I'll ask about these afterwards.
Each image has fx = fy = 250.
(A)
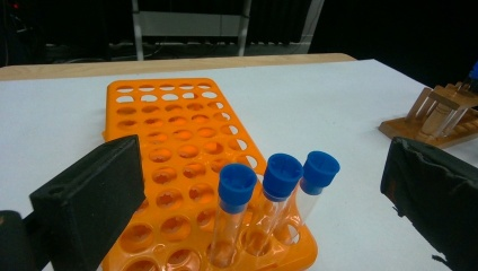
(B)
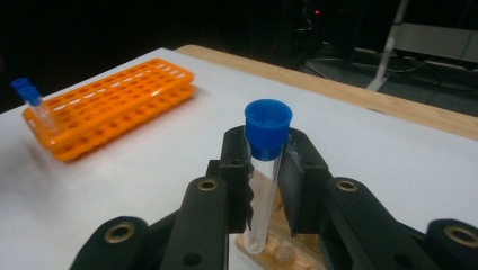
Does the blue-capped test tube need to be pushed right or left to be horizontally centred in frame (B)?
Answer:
right
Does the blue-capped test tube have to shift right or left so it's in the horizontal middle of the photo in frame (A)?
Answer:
left
